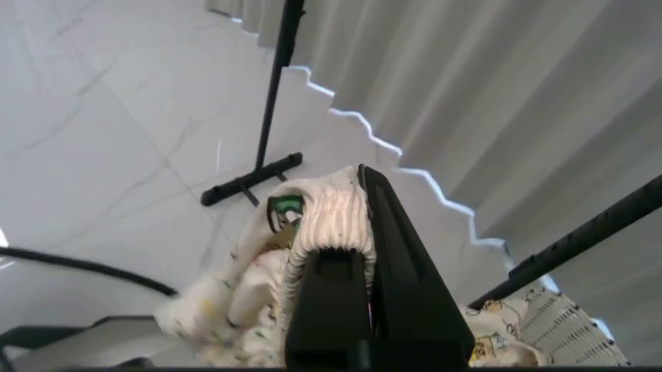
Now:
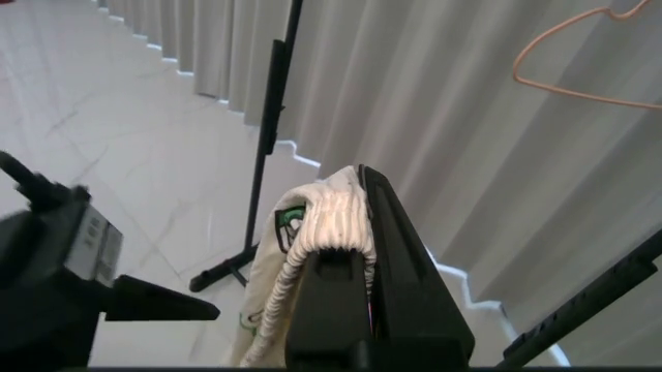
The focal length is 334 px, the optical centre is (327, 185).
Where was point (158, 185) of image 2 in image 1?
[168, 101]
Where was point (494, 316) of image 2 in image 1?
[497, 253]
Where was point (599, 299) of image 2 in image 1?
[622, 217]
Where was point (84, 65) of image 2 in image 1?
out of view
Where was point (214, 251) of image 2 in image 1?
[225, 170]
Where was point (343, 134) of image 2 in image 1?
[362, 61]
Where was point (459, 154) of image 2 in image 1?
[484, 86]
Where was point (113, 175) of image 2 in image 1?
[122, 87]
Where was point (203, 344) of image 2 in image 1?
[213, 251]
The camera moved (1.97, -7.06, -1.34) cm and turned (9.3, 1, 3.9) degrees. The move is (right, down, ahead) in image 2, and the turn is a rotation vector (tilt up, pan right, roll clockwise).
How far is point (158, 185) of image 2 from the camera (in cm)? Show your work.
In image 1: (168, 101)
Lens distortion: small
Without the rotation = (168, 101) rotated by (-9.3, -1, -3.9) degrees = (161, 167)
Parallax in y = 167 - 185 = -18 px
Pixels from centre = 167 - 185 = -18 px
Depth = (focal length × move down - pixels from centre × move ahead) / parallax = (334 × (-7.06) - (-18) × (-1.34)) / (-18) = (-2358.04 - 24.12) / (-18) = -2382.16 / (-18) = 132.3 cm
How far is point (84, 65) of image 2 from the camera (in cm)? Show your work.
In image 1: out of view, so can't triangulate
Depth ≈ 180.2 cm
